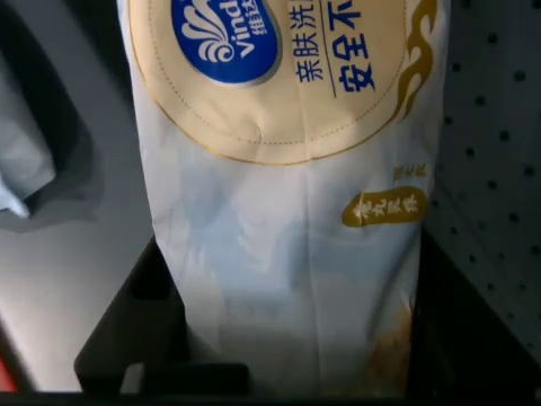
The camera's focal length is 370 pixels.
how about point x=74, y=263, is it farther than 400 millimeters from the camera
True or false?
false

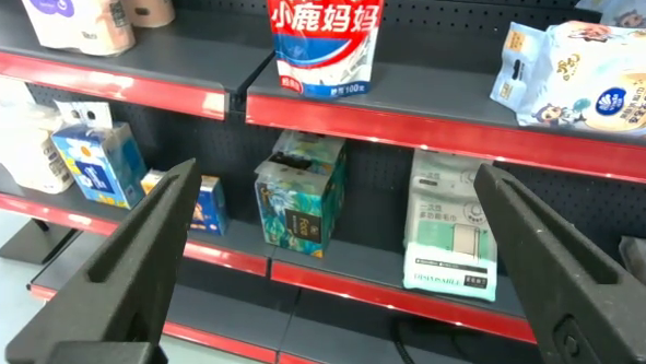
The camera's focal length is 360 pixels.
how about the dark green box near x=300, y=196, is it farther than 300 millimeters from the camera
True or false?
true

